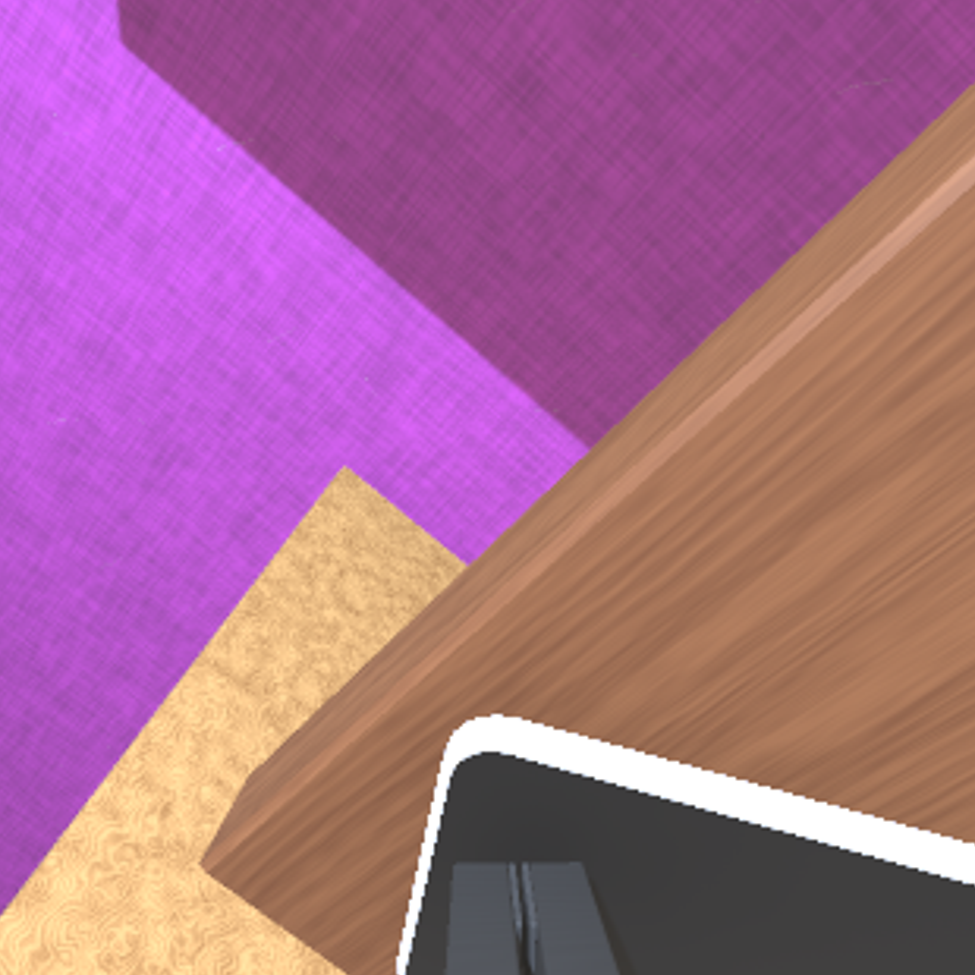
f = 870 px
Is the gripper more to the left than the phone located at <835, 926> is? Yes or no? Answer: yes
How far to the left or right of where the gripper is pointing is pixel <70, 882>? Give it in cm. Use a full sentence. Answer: Compared with the fingertips, pixel <70, 882> sits off to the side by 21cm to the left.
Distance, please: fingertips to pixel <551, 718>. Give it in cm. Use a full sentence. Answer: Measured from the fingertips, pixel <551, 718> is 3cm away.
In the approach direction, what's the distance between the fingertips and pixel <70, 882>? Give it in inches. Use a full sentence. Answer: In the pointing direction, the distance still to close between the jaws and pixel <70, 882> is 12in.
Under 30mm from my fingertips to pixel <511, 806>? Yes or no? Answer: yes
